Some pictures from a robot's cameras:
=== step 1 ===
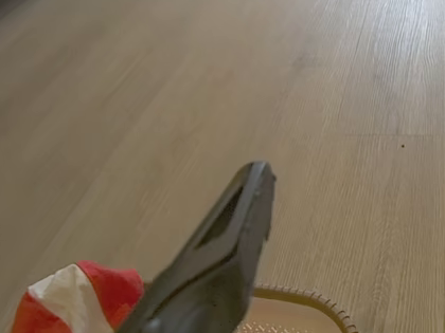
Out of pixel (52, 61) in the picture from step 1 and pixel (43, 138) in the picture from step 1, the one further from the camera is pixel (52, 61) in the picture from step 1.
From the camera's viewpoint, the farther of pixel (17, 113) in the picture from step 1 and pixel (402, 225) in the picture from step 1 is pixel (17, 113) in the picture from step 1.
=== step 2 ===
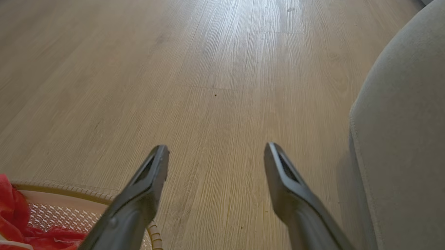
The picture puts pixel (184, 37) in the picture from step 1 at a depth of 120.8 centimeters.
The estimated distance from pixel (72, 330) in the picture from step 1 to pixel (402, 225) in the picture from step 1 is 39.1 centimeters.
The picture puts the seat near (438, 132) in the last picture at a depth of 22.1 centimeters.
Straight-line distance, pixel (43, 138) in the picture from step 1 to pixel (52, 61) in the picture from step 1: 29.0 centimeters.
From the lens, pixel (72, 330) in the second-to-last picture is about 48.0 centimeters away.
